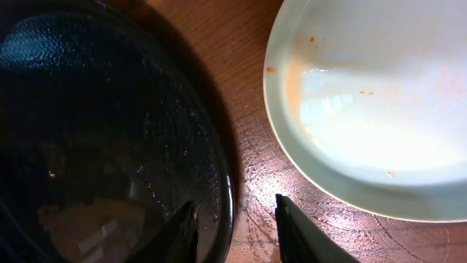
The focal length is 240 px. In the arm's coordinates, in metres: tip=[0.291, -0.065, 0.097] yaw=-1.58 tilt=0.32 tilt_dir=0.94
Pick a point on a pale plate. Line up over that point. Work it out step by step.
Pale plate: pixel (373, 142)
Going straight down, the gripper lands at: (266, 142)
Gap right in the image ~ 0.079 m
Gap up in the image ~ 0.007 m
Image right, in the arm's axes = (cos(yaw), sin(yaw)) = (cos(-1.58), sin(-1.58)) = (-0.009, -1.000)
Image up, in the arm's axes = (-sin(yaw), cos(yaw)) = (1.000, -0.009)
Move = gap right * image right + gap up * image up = 0.079 * (-0.009, -1.000) + 0.007 * (1.000, -0.009) = (0.006, -0.079) m
Target = tip + move = (0.291, -0.065) + (0.006, -0.079) = (0.297, -0.144) m
Distance to move = sqrt(0.006**2 + (-0.079)**2) = 0.079 m
Already lined up (within 0.02 m)? 0.079 >= 0.02, so no
